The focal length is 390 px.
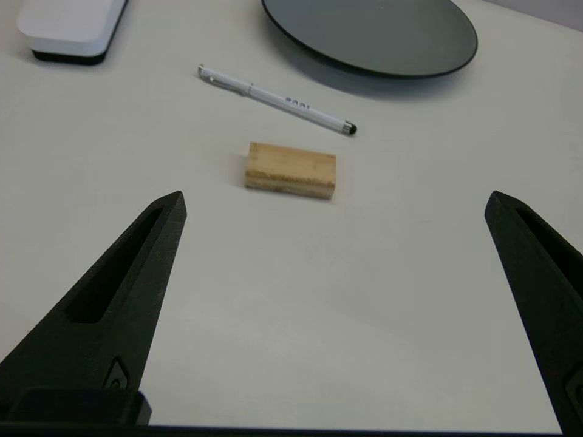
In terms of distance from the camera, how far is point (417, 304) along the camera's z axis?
0.222 m

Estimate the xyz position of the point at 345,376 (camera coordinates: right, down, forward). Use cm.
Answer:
(2.6, 7.7, 19.1)

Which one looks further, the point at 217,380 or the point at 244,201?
the point at 244,201

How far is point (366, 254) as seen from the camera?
0.239 metres

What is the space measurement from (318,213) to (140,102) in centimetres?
16.0

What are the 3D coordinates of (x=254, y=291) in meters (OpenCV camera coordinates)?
(-0.020, 0.040, 0.212)

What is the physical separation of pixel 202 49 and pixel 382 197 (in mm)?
214

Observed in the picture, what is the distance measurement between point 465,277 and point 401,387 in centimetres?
8.5

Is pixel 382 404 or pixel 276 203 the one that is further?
pixel 276 203

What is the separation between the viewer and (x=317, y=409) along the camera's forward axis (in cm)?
18.0

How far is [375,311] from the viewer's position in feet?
0.707

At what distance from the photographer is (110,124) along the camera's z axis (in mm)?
275

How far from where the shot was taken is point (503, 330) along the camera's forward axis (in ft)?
0.722

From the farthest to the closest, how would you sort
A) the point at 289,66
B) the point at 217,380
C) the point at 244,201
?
1. the point at 289,66
2. the point at 244,201
3. the point at 217,380

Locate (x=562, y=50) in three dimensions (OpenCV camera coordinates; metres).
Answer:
(0.332, -0.206, 0.474)

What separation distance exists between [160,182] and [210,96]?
0.327 feet

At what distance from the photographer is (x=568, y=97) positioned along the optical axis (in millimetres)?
402

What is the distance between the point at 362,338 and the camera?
0.671ft

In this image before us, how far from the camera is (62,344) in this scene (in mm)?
72

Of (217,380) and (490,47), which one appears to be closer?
(217,380)

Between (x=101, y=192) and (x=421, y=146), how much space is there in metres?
0.235

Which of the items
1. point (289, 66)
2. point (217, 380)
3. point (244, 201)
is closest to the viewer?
point (217, 380)

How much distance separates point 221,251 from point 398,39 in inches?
12.34
